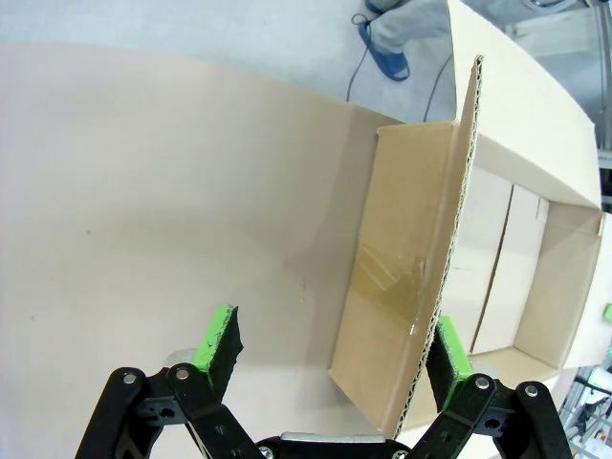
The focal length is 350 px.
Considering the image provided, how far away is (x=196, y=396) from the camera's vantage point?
0.09 meters

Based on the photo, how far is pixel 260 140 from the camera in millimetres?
277

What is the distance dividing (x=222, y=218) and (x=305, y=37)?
3.529ft

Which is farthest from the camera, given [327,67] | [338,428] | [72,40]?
[327,67]

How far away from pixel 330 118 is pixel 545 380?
1.451 feet

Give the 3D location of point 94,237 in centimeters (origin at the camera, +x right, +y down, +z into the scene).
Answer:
(-16.8, 0.2, 24.0)

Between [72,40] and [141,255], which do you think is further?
[72,40]

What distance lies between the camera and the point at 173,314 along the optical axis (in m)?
0.28

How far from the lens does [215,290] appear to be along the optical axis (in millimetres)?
286

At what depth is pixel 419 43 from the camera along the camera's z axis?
4.180 ft

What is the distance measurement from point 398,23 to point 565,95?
931mm

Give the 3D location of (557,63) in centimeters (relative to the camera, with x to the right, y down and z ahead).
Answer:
(131.3, -89.7, 132.4)

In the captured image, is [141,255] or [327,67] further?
[327,67]

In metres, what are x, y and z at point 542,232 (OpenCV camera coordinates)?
(0.367, -0.003, 0.454)

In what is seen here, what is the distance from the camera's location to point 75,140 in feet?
0.72

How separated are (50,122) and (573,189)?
0.53 metres

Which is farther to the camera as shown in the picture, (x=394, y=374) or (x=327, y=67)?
(x=327, y=67)

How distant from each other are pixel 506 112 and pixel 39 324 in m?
0.44

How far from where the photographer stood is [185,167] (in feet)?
0.85

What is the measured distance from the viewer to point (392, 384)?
24.7cm

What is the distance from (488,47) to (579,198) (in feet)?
0.82

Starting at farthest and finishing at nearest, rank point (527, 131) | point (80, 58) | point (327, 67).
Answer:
1. point (327, 67)
2. point (527, 131)
3. point (80, 58)

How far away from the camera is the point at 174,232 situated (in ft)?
0.87
